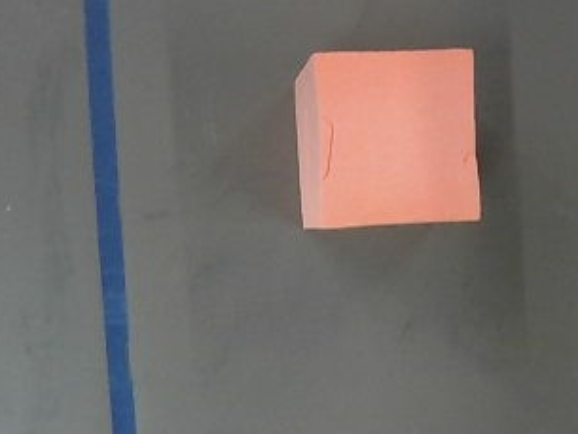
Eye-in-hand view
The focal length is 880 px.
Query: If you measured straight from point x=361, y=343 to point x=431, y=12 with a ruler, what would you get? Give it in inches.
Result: 5.6in.
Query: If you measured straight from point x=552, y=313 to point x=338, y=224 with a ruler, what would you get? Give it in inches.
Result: 4.9in.
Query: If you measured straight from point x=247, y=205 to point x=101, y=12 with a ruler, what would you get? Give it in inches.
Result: 3.8in.
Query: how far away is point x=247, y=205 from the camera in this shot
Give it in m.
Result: 0.371m.
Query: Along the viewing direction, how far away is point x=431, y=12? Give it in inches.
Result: 14.9in.
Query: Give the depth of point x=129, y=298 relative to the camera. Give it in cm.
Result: 36.6cm.
